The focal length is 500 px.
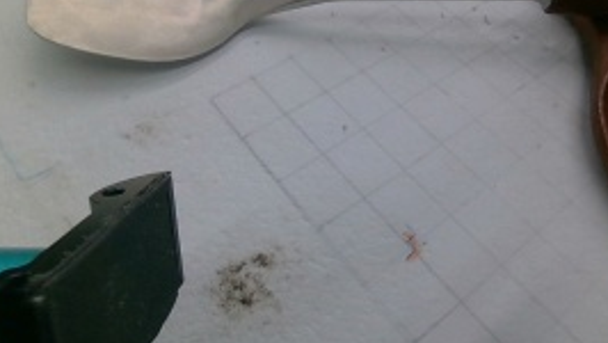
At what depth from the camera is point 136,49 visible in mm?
211

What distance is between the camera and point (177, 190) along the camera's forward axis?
178 mm

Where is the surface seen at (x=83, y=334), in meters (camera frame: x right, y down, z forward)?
(-0.028, 0.021, 0.066)

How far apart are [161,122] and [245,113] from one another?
0.03 metres

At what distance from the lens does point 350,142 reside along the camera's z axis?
18.8 cm

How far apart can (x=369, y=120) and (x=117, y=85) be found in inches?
3.98

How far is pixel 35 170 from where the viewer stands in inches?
7.24

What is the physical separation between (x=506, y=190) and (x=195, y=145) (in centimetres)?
11.6

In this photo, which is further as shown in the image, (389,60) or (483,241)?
(389,60)

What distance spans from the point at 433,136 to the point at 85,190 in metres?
0.13

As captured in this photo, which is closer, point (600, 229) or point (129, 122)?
point (600, 229)

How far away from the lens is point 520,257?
6.32 inches

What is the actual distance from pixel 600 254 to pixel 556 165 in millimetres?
37

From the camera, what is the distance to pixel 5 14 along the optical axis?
0.23 m

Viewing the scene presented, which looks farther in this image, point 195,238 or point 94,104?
point 94,104

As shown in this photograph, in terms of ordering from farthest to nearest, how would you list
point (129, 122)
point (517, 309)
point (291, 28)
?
1. point (291, 28)
2. point (129, 122)
3. point (517, 309)

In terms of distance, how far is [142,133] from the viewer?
19.2 cm

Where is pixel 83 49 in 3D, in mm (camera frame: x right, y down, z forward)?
(-88, -49, 208)

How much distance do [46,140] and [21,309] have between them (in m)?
0.15

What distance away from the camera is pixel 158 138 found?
191 mm

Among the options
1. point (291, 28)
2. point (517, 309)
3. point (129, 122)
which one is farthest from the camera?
point (291, 28)

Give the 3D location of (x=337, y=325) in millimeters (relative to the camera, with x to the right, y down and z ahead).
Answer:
(10, 47, 150)

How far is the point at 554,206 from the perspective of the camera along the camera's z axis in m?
0.17
